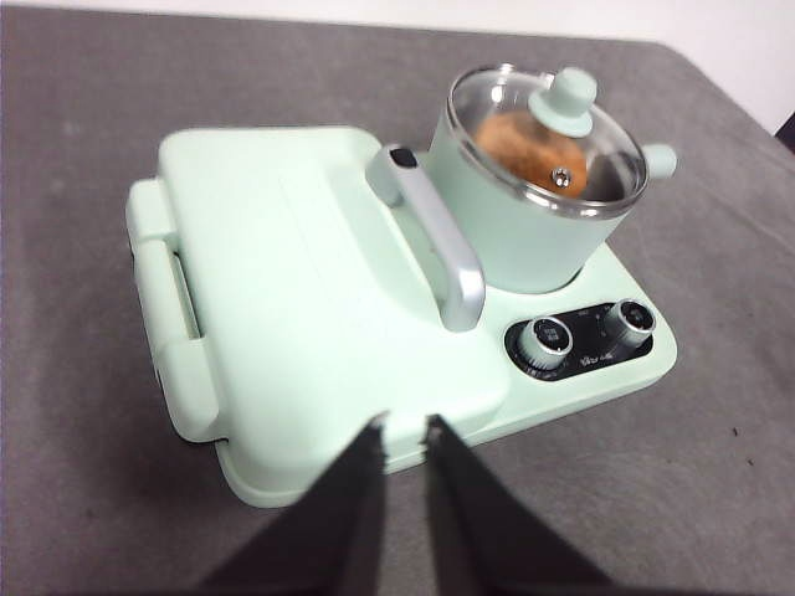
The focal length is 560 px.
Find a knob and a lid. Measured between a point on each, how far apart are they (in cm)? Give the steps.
Knob: pixel (544, 338), depth: about 38.7 cm
Lid: pixel (537, 130), depth: about 40.2 cm
Gap in the image plane: about 14.7 cm
Depth gap = 40.2 - 38.7 = 1.5 cm
Straight-line distance = sqrt(gap in the image plane^2 + depth gap^2) = sqrt(14.7^2 + 1.5^2) = 14.8 cm
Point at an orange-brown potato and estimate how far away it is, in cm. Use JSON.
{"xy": [528, 155], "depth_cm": 40.1}
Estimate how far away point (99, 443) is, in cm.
33.5
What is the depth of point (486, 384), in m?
0.334
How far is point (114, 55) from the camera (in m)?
0.567
